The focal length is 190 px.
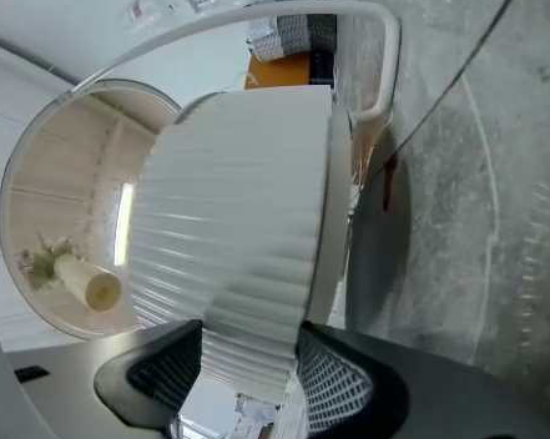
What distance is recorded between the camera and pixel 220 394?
3087 millimetres

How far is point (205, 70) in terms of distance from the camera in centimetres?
154.3

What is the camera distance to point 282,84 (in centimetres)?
93.9

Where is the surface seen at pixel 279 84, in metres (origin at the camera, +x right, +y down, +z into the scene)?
(0.042, -0.753, 0.941)

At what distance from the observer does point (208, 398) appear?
3100 mm

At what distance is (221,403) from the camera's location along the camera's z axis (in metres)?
3.037

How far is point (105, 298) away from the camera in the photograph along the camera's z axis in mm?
297

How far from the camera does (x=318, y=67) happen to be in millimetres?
922

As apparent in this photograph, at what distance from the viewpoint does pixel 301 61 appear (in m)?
0.942

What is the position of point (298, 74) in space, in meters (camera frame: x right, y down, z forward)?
(0.148, -0.815, 0.931)

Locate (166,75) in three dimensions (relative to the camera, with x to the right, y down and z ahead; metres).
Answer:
(-1.118, -1.586, 1.578)

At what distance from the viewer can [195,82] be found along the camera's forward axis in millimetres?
1724
